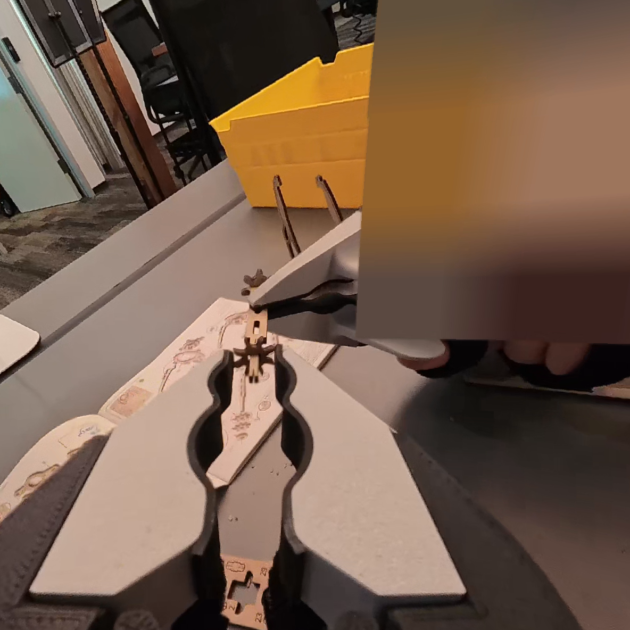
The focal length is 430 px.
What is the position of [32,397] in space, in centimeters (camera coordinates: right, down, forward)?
(-24.9, 7.3, 33.9)

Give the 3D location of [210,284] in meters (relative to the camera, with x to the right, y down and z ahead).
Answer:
(-0.107, -0.026, 0.428)

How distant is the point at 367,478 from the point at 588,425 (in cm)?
18.3

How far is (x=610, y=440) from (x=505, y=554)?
17.6 centimetres

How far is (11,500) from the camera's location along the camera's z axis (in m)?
0.231

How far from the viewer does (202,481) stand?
77mm

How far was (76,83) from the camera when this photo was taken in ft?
13.594

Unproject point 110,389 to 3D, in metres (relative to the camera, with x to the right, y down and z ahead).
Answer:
(-0.168, 0.062, 0.325)

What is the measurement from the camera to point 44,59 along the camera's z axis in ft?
11.918

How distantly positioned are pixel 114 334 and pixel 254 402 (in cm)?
19.9

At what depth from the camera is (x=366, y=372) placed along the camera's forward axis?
279mm

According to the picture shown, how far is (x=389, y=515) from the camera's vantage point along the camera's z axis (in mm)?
73

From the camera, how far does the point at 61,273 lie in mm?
561

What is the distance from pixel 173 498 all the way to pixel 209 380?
1.64 inches

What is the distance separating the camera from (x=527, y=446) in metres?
0.214

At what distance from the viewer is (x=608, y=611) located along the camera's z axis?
15.3 cm
